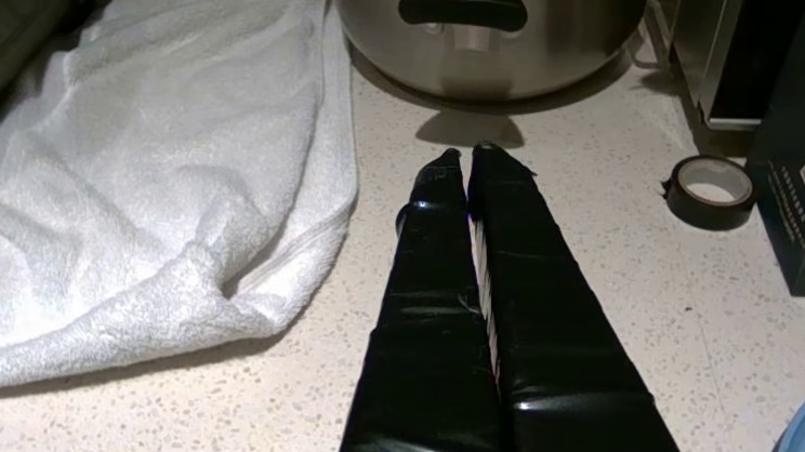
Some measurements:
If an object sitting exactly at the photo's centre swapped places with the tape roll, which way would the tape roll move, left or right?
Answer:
Left.
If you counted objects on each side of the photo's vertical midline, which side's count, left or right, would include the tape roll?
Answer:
Right.
